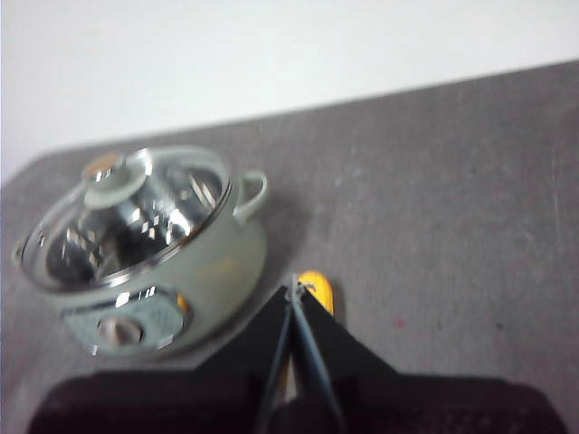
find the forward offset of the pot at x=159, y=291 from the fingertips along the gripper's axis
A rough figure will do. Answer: 22 centimeters
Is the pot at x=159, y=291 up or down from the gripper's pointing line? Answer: Down
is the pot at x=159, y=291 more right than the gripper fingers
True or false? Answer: False
